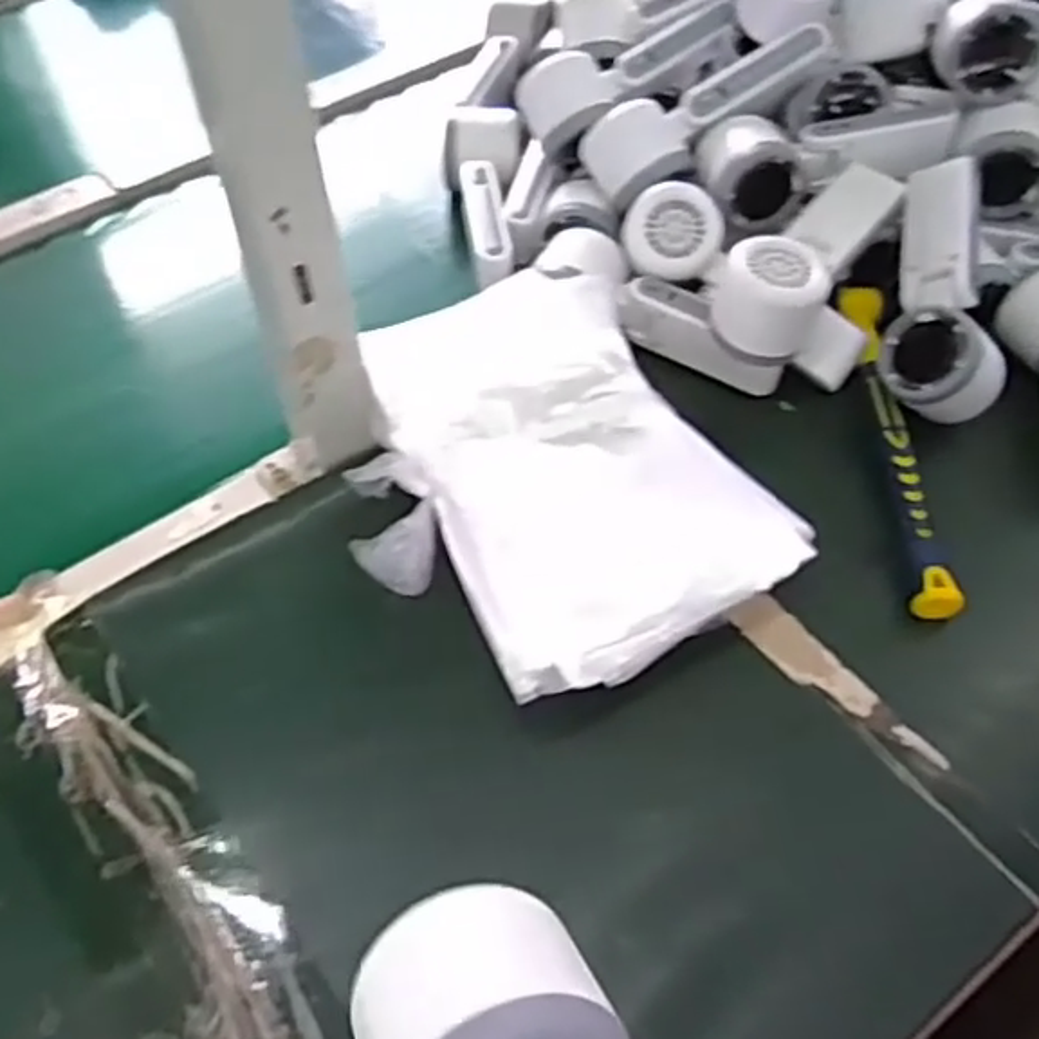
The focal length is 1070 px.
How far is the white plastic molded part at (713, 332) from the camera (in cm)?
64.3
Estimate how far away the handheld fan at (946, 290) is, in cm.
64.1
